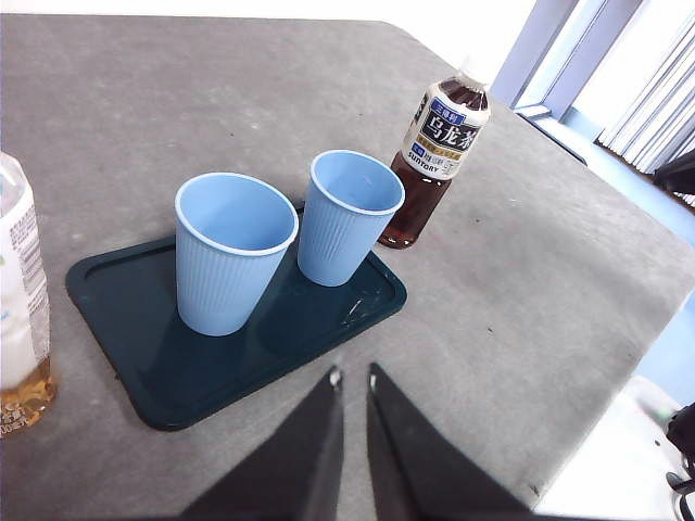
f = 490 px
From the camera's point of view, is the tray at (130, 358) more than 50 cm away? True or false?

false

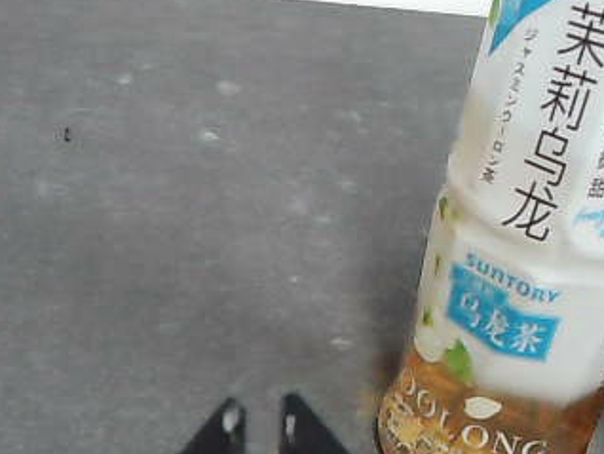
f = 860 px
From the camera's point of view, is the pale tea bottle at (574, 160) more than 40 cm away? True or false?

false

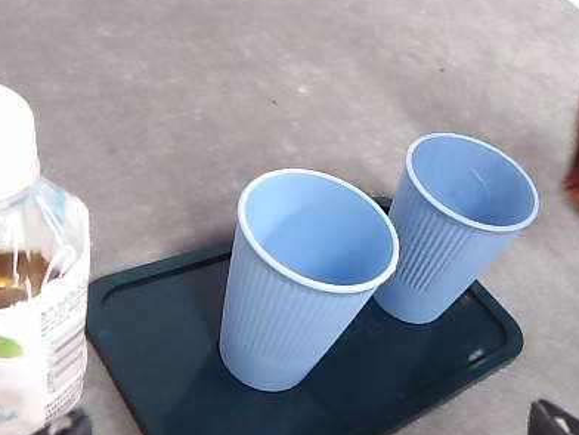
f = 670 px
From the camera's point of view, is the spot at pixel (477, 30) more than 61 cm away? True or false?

true

